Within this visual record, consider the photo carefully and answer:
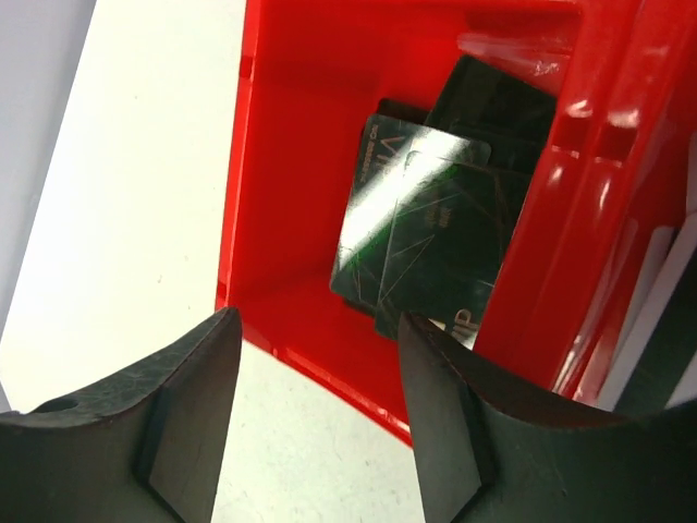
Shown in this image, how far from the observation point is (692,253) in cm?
14.9

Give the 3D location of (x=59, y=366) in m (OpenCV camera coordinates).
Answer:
(-0.364, 0.132, 0.575)

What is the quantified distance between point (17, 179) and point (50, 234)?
0.223ft

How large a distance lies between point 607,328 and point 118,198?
38.5 centimetres

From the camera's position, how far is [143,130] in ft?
1.190

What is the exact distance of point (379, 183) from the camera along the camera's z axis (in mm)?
202

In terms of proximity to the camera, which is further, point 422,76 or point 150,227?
point 150,227

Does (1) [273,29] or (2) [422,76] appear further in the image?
(2) [422,76]

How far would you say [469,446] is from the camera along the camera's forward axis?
7.7 cm

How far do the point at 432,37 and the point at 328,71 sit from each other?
47 mm

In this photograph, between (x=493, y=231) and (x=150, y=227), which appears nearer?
(x=493, y=231)

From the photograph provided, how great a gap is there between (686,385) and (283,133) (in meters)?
0.164

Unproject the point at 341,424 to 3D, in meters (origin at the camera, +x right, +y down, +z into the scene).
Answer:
(-0.005, 0.097, 0.281)

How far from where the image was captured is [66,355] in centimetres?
55.3

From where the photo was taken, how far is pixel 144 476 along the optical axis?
0.223 feet

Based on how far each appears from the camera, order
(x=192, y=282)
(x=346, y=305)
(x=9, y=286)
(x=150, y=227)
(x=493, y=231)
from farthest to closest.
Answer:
(x=9, y=286), (x=150, y=227), (x=192, y=282), (x=346, y=305), (x=493, y=231)

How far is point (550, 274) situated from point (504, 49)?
107 millimetres

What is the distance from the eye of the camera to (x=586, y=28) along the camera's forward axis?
0.331 ft

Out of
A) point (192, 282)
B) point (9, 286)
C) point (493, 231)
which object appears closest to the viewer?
point (493, 231)

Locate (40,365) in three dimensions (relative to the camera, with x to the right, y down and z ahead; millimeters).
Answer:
(-422, 143, 625)

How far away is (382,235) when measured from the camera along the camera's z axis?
20.8 cm

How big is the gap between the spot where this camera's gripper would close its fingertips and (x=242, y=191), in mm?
63

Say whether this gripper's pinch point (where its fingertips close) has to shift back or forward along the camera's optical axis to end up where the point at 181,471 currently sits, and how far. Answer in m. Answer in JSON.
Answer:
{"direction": "back", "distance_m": 0.064}

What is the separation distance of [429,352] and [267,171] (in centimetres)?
10.8

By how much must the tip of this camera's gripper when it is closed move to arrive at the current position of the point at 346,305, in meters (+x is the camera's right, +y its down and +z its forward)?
(0.009, 0.004, 0.091)

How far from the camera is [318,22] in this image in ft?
0.563

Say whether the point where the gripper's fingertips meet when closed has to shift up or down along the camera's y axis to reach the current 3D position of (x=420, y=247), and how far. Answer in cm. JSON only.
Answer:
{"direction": "up", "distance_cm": 2.4}
